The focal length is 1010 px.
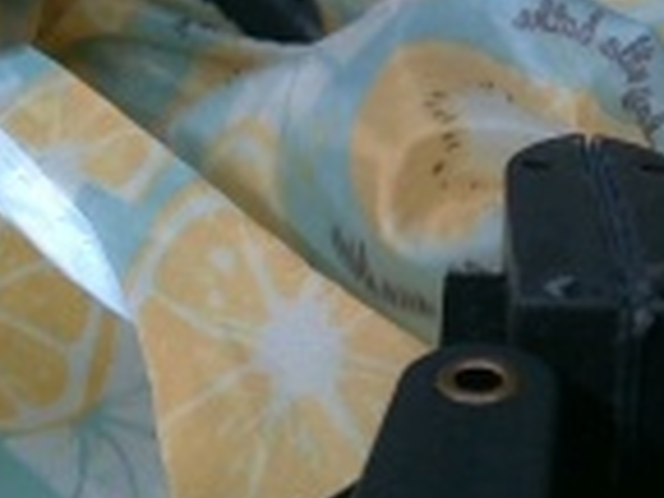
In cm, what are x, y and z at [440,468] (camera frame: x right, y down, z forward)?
(0.7, 1.4, 6.4)

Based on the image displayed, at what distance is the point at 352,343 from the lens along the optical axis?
0.123 meters

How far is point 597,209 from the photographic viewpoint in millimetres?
90

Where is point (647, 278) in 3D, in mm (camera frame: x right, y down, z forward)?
(26, 3, 79)

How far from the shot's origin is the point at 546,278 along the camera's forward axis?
0.263 ft

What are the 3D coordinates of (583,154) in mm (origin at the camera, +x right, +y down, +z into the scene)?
(28, -11, 110)

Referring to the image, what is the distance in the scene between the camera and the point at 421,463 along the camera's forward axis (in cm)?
6.5

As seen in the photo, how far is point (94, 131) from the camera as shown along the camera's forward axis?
0.574 feet

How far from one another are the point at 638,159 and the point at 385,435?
2.15 inches

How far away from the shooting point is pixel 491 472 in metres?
0.063

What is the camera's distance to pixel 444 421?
0.068 meters

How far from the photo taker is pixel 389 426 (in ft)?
0.224

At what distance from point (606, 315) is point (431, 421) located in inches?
0.68

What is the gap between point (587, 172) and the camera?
0.103 m
